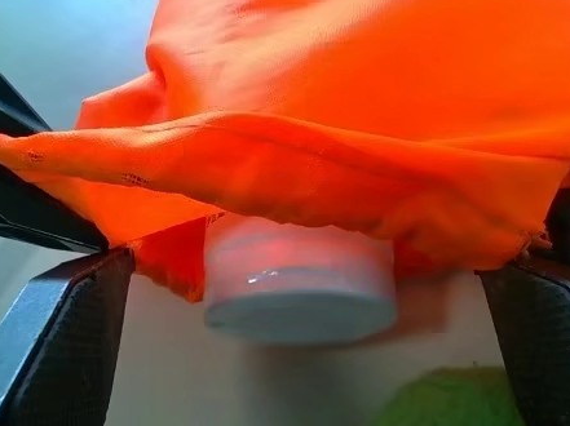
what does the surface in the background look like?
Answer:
plain, pale greyish white
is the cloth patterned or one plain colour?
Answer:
plain bright orange
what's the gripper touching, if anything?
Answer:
an orange piece of fabric
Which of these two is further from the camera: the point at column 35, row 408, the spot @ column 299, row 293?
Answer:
The spot @ column 299, row 293.
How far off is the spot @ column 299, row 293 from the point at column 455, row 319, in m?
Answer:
About 0.041 metres.
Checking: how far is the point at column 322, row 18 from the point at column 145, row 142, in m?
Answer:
About 0.047 metres.
